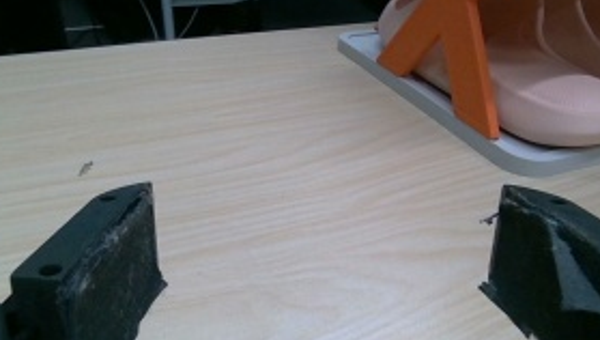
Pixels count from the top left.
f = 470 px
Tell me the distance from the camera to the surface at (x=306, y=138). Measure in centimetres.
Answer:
31.8 cm
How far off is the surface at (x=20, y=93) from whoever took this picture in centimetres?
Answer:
36.1 cm
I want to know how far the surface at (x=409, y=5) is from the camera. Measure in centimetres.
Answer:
40.8 cm
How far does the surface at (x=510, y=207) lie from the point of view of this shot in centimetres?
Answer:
9.5 cm
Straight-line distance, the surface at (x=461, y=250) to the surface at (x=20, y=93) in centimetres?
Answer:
34.1 cm
